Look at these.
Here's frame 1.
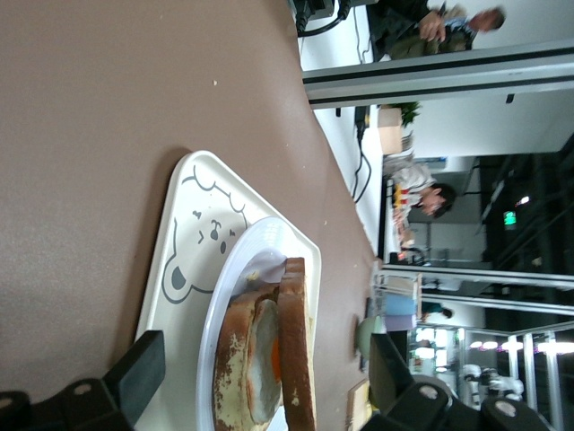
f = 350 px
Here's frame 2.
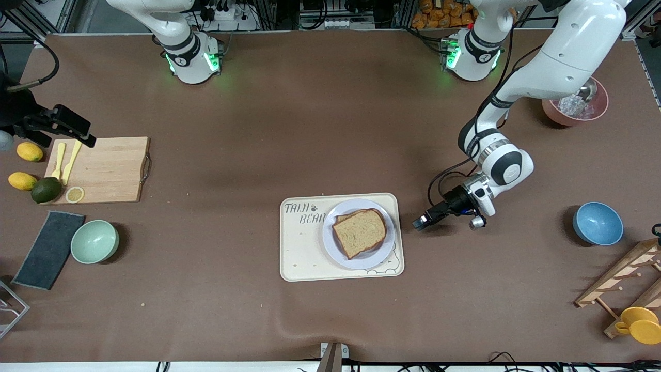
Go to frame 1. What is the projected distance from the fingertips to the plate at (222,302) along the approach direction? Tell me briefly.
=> Around 76 millimetres to go.
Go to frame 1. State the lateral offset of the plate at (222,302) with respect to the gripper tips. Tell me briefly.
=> Probably 36 millimetres left.
